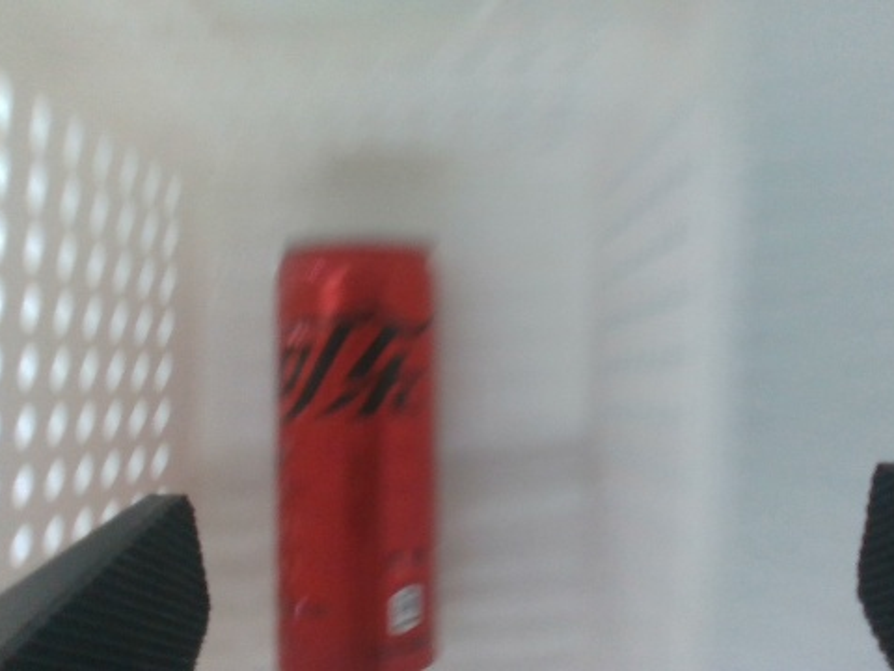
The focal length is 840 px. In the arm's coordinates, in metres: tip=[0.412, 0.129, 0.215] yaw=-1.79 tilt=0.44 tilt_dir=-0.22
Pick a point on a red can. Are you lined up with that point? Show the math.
Red can: at (354, 457)
Going straight down, the gripper lands at: (512, 445)
Offset right in the picture ≈ -0.050 m
Offset up in the picture ≈ 0.002 m
Picture right, in the arm's axes = (cos(yaw), sin(yaw)) = (cos(-1.79), sin(-1.79)) = (-0.217, -0.976)
Picture up, in the arm's axes = (-sin(yaw), cos(yaw)) = (0.976, -0.217)
Move = offset right × picture right + offset up × picture up = -0.050 × (-0.217, -0.976) + 0.002 × (0.976, -0.217) = (0.013, 0.048) m
Target = tip + move = (0.412, 0.129) + (0.013, 0.048) = (0.425, 0.177) m
Length of the move = √(0.013² + 0.048²) = 0.050 m
Lined up (within 0.02 m)? 0.050 ≥ 0.02, so no
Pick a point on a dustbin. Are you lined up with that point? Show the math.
Dustbin: at (49, 375)
Going straight down, the gripper lands at: (512, 445)
Offset right in the picture ≈ -0.124 m
Offset up in the picture ≈ 0.030 m
Picture right, in the arm's axes = (cos(yaw), sin(yaw)) = (cos(-1.79), sin(-1.79)) = (-0.217, -0.976)
Picture up, in the arm's axes = (-sin(yaw), cos(yaw)) = (0.976, -0.217)
Move = offset right × picture right + offset up × picture up = -0.124 × (-0.217, -0.976) + 0.030 × (0.976, -0.217) = (0.056, 0.115) m
Target = tip + move = (0.412, 0.129) + (0.056, 0.115) = (0.468, 0.244) m
Length of the move = √(0.056² + 0.115²) = 0.128 m
Lined up (within 0.02 m)? 0.128 ≥ 0.02, so no
